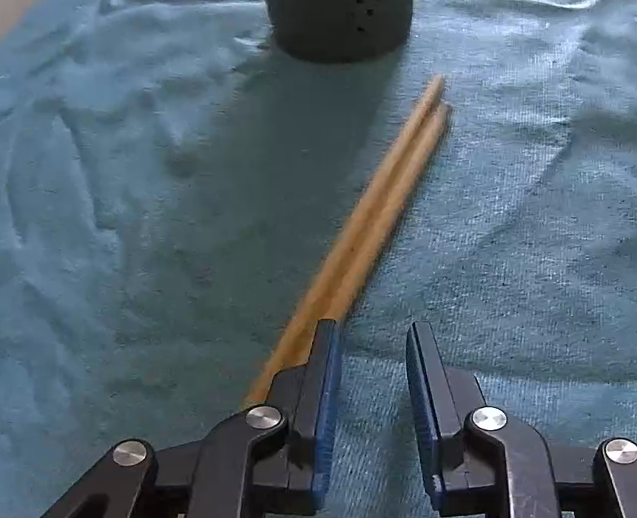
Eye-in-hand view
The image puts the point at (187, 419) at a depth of 136mm.
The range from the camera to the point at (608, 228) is 139mm.
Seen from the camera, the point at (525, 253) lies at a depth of 142mm.
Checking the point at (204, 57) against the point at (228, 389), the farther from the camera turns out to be the point at (204, 57).
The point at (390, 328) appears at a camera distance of 139mm.
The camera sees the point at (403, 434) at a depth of 124mm.
